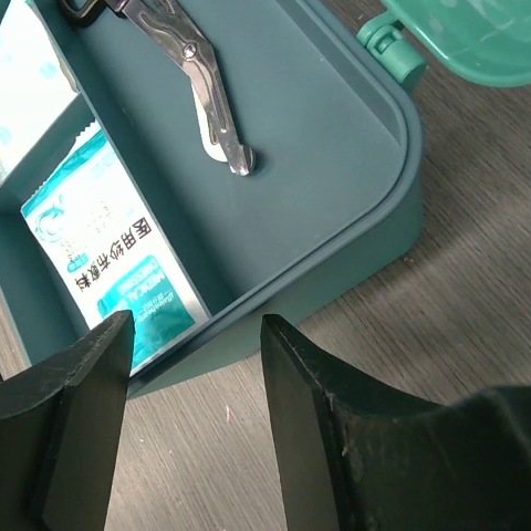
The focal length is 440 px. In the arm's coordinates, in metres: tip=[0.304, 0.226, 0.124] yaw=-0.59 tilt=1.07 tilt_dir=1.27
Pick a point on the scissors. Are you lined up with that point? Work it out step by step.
Scissors: pixel (166, 24)
Going straight down, the gripper lands at: (199, 322)
Error right in the picture ≈ -0.014 m
Error up in the picture ≈ 0.116 m
Picture right, in the arm's axes = (cos(yaw), sin(yaw)) = (cos(-0.59), sin(-0.59)) = (0.831, -0.556)
Picture up, in the arm's axes = (-sin(yaw), cos(yaw)) = (0.556, 0.831)
Move = error right * picture right + error up * picture up = -0.014 * (0.831, -0.556) + 0.116 * (0.556, 0.831) = (0.053, 0.104) m
Target = tip + move = (0.304, 0.226) + (0.053, 0.104) = (0.357, 0.330) m
Distance to move = sqrt(0.053^2 + 0.104^2) = 0.117 m
Lined up (within 0.02 m)? 0.117 >= 0.02, so no
